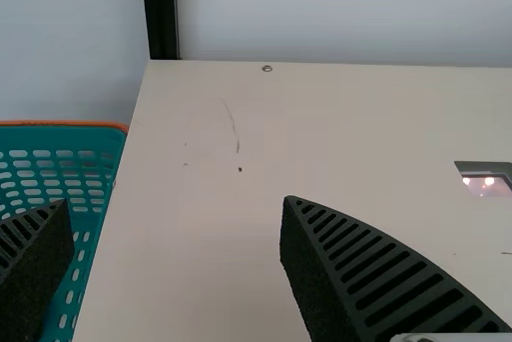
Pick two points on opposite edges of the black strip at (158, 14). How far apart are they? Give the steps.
Actual size ≈ 4.0 cm
Opposite edges: (146, 16), (176, 13)
Apparent size = √((176 - 146)² + (16 - 13)²) = 30 px
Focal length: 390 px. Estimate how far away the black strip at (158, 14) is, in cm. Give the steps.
Depth = focal length · actual size / apparent size = 390 · 4.0 / 30 = 52.0 cm
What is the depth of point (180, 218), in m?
0.373
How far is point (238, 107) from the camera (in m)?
0.485
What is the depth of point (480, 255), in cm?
34.7
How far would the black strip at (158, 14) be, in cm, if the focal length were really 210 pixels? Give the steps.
Depth = focal length · actual size / apparent size = 210 · 4.0 / 30 = 28.0 cm
